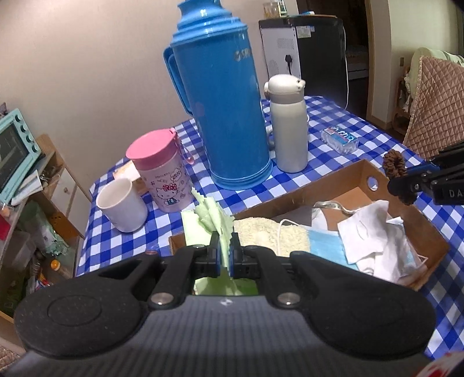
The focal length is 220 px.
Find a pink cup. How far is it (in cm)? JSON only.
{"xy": [155, 155], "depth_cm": 32.8}
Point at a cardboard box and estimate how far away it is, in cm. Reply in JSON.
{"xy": [347, 186], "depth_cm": 33.4}
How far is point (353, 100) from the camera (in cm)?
222.6
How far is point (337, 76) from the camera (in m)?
0.813
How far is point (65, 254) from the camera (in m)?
0.770
